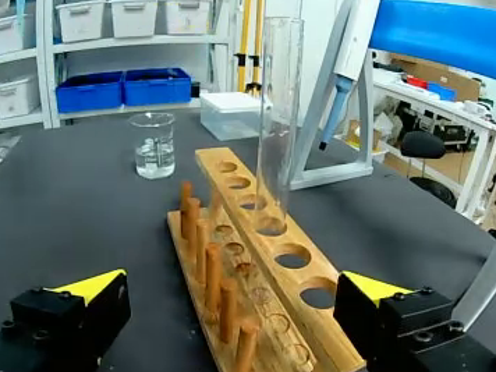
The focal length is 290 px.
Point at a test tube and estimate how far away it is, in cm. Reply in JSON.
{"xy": [282, 42], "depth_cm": 13.4}
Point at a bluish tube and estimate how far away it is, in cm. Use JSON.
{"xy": [344, 84], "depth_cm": 29.9}
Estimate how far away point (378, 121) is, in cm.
262.6
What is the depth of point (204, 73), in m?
2.295
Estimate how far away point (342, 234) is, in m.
0.313
